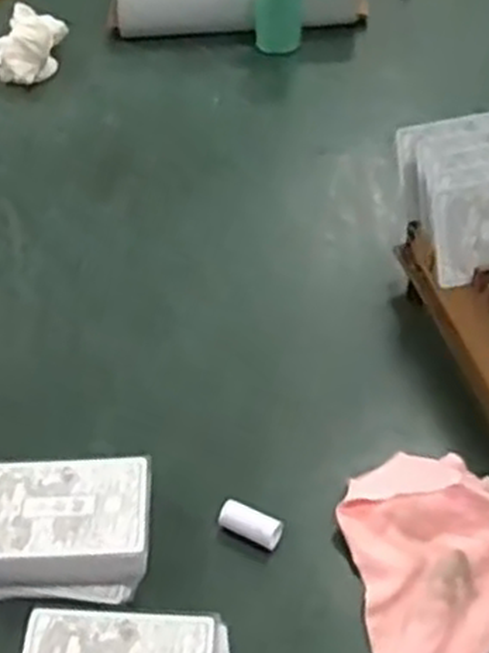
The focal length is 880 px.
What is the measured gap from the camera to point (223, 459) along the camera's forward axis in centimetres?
47.5

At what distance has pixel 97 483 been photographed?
43.4 cm

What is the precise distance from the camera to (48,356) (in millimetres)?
537

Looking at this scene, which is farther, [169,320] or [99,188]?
[99,188]

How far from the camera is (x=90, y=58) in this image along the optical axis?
0.811m

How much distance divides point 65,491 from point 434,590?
181mm

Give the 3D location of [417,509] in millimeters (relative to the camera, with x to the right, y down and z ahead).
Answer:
(84, 89, 438)

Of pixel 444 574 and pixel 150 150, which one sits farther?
pixel 150 150

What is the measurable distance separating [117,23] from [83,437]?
0.481 metres

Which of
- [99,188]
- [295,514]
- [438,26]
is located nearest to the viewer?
[295,514]

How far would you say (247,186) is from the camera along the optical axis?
2.145ft

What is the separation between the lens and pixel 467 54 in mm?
799

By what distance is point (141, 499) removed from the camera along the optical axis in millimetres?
427

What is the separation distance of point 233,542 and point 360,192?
289mm

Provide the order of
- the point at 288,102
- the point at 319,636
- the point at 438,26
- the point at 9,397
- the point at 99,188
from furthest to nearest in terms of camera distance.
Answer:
the point at 438,26 > the point at 288,102 > the point at 99,188 > the point at 9,397 > the point at 319,636

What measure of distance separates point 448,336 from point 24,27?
474 millimetres

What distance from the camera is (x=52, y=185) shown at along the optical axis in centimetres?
66.8

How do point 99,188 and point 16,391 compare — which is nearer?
point 16,391

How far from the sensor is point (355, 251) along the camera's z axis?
59.1 cm

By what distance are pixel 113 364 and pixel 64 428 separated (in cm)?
5.5

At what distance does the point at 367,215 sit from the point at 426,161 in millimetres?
125

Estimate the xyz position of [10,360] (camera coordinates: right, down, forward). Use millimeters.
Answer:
(-144, 21, 532)

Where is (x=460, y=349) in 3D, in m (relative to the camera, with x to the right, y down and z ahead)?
(0.123, 0.013, 0.513)
